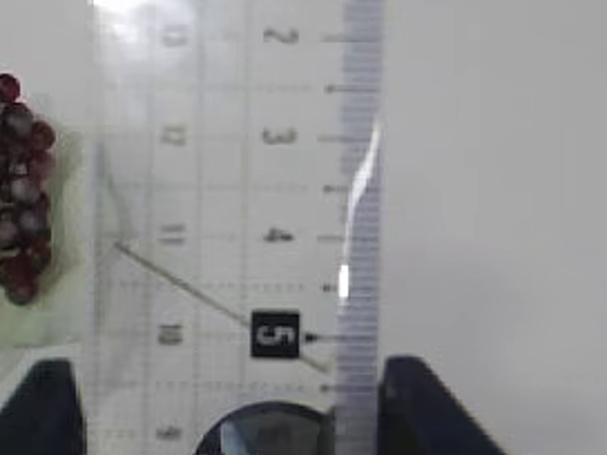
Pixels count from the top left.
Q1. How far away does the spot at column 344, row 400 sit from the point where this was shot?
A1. 11.5 cm

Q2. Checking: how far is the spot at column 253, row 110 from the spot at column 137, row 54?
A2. 1.4 cm

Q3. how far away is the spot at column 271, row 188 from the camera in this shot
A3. 11.5 cm

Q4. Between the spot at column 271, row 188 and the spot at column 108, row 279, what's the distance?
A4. 2.1 cm

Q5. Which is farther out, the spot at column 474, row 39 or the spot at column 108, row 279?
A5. the spot at column 474, row 39

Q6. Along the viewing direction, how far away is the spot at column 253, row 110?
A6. 11.4 cm

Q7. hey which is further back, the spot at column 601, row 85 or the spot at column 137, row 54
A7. the spot at column 601, row 85

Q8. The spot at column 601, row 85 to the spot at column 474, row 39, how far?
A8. 9.8 cm

